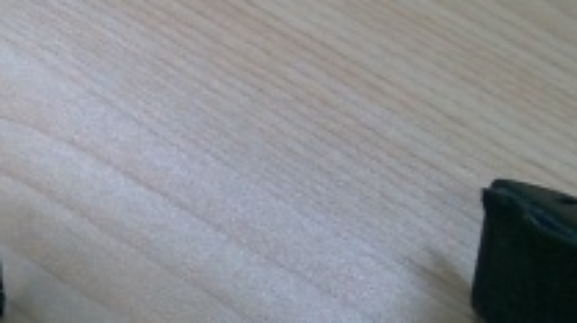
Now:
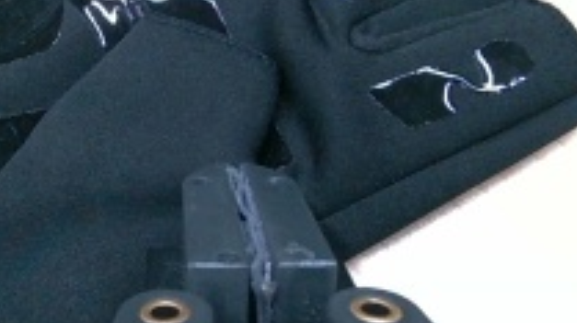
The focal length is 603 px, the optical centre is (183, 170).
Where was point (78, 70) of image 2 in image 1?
out of view
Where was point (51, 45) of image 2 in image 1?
out of view
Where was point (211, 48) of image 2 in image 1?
out of view
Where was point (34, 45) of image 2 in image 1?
out of view
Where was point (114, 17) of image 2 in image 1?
out of view
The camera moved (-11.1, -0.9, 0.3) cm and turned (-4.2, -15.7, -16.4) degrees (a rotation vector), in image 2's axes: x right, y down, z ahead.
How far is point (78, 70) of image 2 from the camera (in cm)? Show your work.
Match in image 1: out of view, so can't triangulate
Estimated depth ≈ 15.6 cm
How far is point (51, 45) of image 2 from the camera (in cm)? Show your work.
Match in image 1: out of view, so can't triangulate
Estimated depth ≈ 15.7 cm
